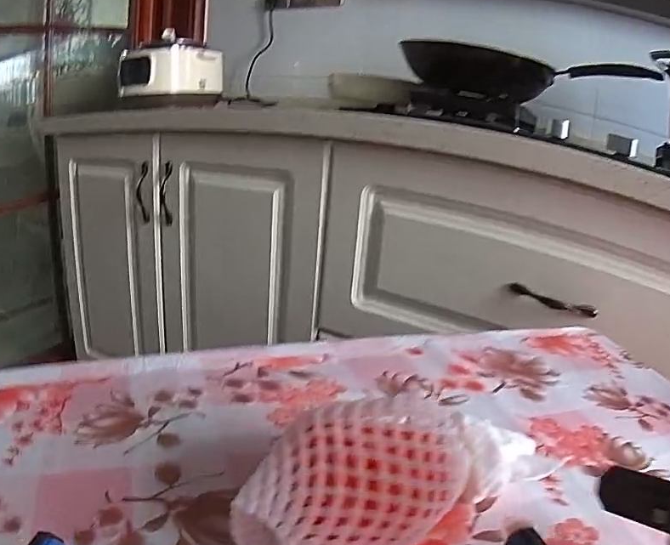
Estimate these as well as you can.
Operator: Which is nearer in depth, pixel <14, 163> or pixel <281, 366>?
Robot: pixel <281, 366>
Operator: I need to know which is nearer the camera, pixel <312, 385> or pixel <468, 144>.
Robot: pixel <312, 385>
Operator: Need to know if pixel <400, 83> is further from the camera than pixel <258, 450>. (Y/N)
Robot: Y
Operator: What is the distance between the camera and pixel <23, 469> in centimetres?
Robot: 25.8
